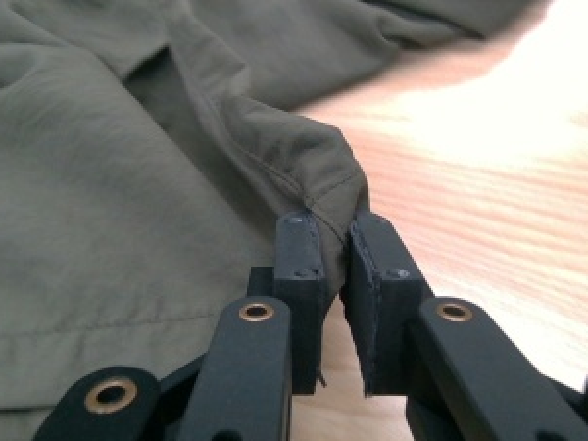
[INFO] nearer item, the surface at (383, 383) vs the shorts near (79, 181): surface at (383, 383)
[INFO] measured distance the shorts near (79, 181) to the surface at (440, 283) (inches): 5.5
[INFO] far object the table near (569, 181) vs the surface at (210, 281): table near (569, 181)
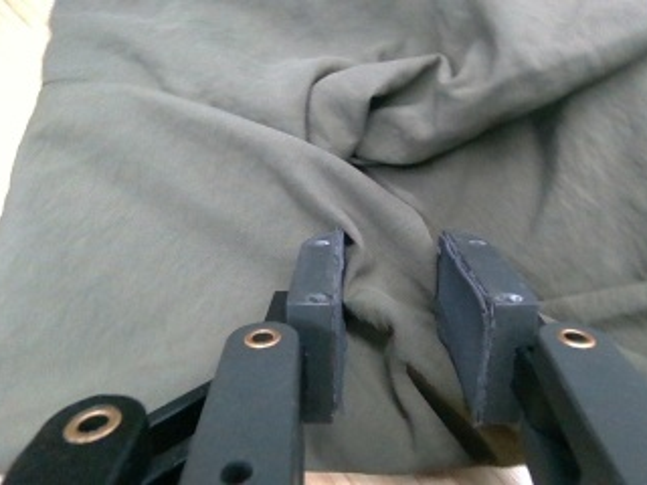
[INFO] nearer item, the cloth near (233, 152) vs the surface at (23, 338): surface at (23, 338)
[INFO] measured distance the cloth near (233, 152) to the surface at (464, 31) (inches): 3.5
[INFO] far object the surface at (480, 146) vs the surface at (340, 41): surface at (340, 41)
